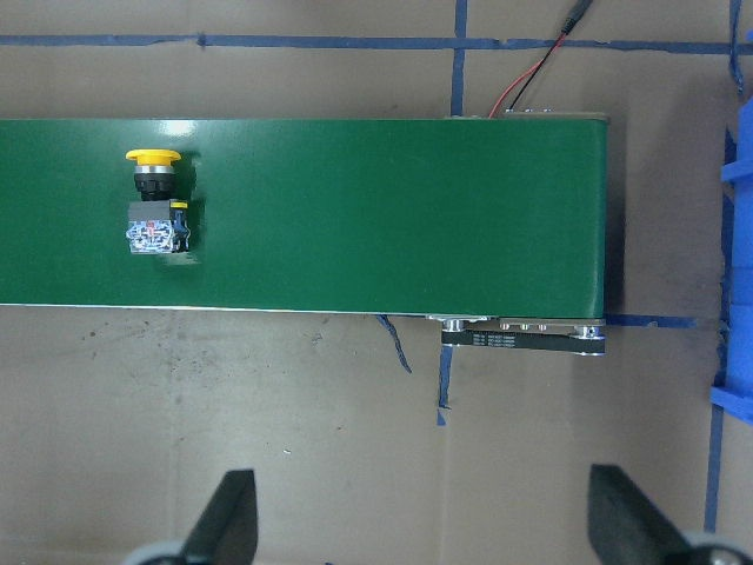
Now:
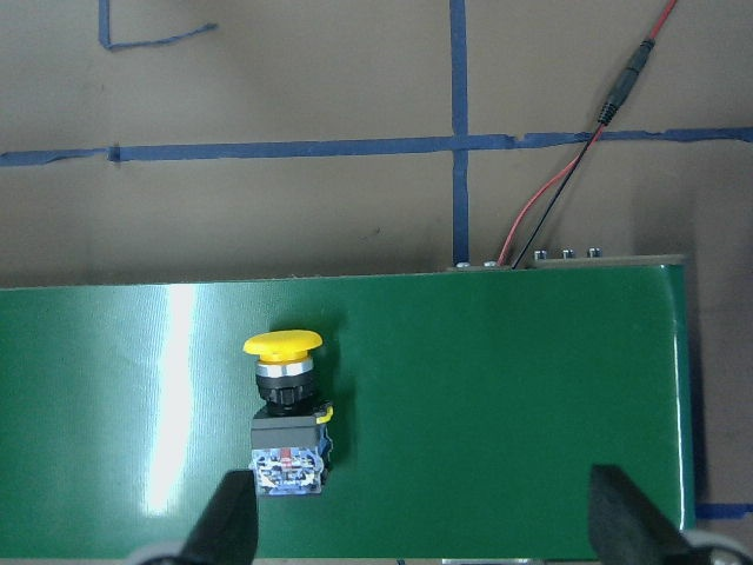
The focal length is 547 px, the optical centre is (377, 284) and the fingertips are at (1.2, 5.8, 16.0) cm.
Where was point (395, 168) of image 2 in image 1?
[410, 60]
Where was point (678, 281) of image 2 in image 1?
[603, 132]
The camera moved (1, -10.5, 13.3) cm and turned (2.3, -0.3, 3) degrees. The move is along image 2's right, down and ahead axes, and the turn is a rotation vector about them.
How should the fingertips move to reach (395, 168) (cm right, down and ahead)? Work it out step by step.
Same point in image 1: (410, 60)
Lens distortion: small
With the camera's turn undone = (410, 60) rotated by (-2.3, 0.3, -3) degrees = (401, 84)
Parallax in y = 84 - 168 = -84 px
Pixels from centre = 84 - 284 = -200 px
Depth = (focal length * move down - pixels from centre * move ahead) / parallax = (547 * (-10.5) - (-200) * 13.3) / (-84) = (-5743.5 - (-2660)) / (-84) = -3083.5 / (-84) = 36.7 cm
Right of the camera = (x - centre x) * depth / focal length = (395 - 377) * 36.7 / 547 = 1.2 cm
Down from the camera = (y - centre y) * depth / focal length = (168 - 284) * 36.7 / 547 = -7.8 cm
Offset = (right, down, depth) - fingertips = (1.2, -7.8, 36.7) - (1.2, 5.8, 16.0) = (0.0, -13.6, 20.7) cm
Between the fingers? no
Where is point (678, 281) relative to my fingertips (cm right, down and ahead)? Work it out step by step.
Same point in image 1: (603, 132)
Lens distortion: small
With the camera's turn undone = (603, 132) rotated by (-2.3, 0.3, -3) degrees = (596, 144)
Parallax in y = 144 - 281 = -137 px
Pixels from centre = 144 - 284 = -140 px
Depth = (focal length * move down - pixels from centre * move ahead) / parallax = (547 * (-10.5) - (-140) * 13.3) / (-137) = (-5743.5 - (-1862)) / (-137) = -3881.5 / (-137) = 28.3 cm
Right of the camera = (x - centre x) * depth / focal length = (678 - 377) * 28.3 / 547 = 15.6 cm
Down from the camera = (y - centre y) * depth / focal length = (281 - 284) * 28.3 / 547 = -0.2 cm
Offset = (right, down, depth) - fingertips = (15.6, -0.2, 28.3) - (1.2, 5.8, 16.0) = (14.4, -6.0, 12.3) cm
Between the fingers? no
